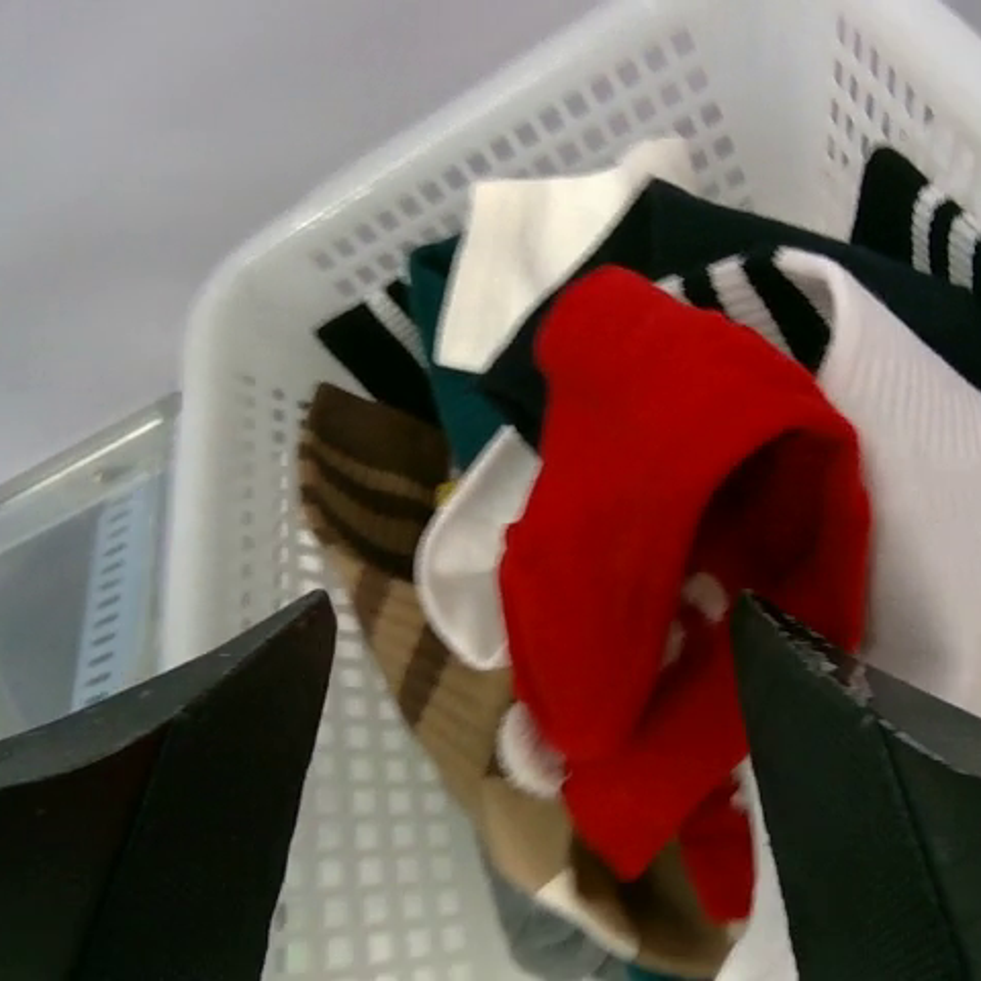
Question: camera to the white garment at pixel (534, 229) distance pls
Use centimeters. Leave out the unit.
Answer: 28

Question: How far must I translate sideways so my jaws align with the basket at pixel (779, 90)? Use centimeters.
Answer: 8 right

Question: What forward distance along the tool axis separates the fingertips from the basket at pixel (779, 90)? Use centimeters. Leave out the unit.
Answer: 21

